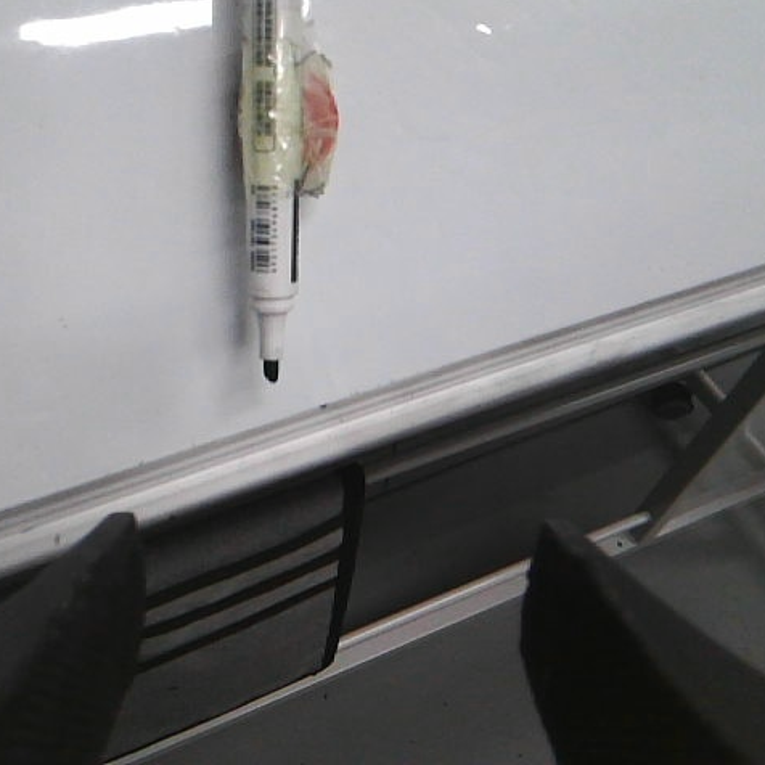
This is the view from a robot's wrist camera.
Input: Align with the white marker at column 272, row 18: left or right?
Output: Left
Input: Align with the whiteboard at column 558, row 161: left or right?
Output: Right
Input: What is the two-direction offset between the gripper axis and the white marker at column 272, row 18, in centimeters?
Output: 1.5 cm to the left / 7.9 cm up
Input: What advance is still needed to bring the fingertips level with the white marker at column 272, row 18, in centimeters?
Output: 11.8 cm
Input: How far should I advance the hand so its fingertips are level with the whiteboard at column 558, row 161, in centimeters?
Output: 17.5 cm
